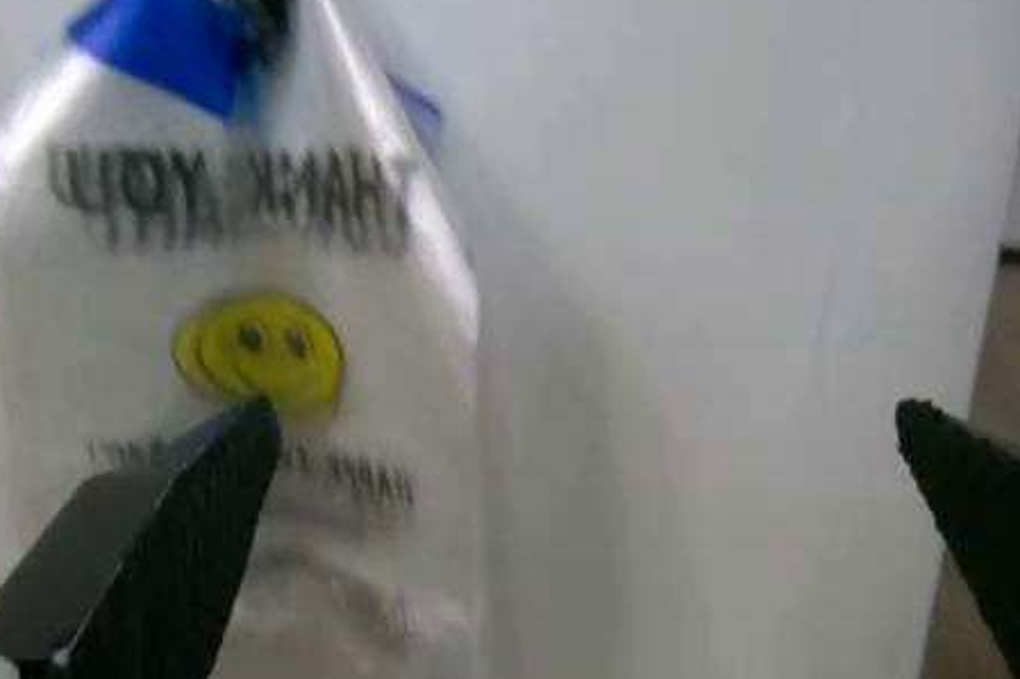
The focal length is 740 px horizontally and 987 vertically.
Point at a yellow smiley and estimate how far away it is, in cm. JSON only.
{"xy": [264, 344], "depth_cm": 49.1}
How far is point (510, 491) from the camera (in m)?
0.556
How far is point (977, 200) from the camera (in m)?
0.508
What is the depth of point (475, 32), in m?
0.474
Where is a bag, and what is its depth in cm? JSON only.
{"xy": [223, 225], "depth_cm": 48.0}
